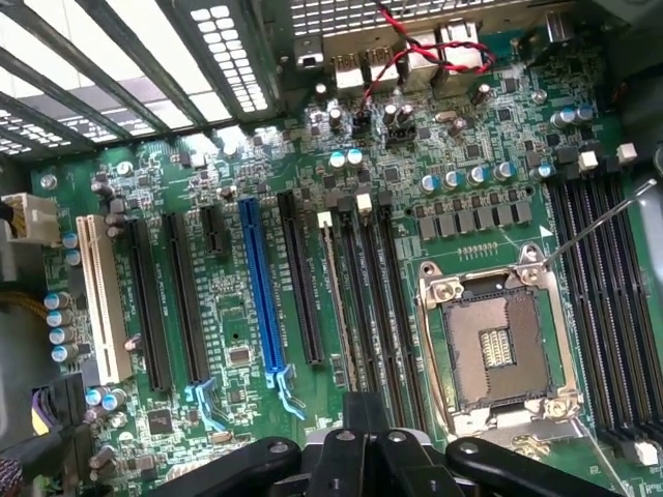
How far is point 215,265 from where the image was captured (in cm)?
21.9

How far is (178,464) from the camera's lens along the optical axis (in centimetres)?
21.3

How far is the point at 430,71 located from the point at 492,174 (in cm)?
6.4

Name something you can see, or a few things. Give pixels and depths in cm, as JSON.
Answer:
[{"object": "square metal processor socket", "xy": [498, 347], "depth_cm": 21.6}]

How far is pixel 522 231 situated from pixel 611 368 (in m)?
0.085

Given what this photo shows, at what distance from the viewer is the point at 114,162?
221 mm

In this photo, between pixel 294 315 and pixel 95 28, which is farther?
pixel 294 315

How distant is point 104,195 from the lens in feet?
0.705

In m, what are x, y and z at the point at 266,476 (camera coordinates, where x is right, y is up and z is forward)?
(-0.014, -0.048, 0.086)

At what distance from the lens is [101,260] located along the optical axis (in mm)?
205

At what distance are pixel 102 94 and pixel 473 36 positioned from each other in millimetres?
170

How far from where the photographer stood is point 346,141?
0.222 metres

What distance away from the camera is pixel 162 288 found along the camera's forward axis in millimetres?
218

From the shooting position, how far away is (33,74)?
0.145 meters

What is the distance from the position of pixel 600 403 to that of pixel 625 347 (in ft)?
0.105

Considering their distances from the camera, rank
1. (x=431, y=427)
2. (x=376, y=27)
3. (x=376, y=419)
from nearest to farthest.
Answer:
(x=376, y=419), (x=376, y=27), (x=431, y=427)

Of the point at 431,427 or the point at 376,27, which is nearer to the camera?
the point at 376,27

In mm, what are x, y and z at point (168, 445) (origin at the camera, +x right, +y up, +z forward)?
(-86, -102, 215)
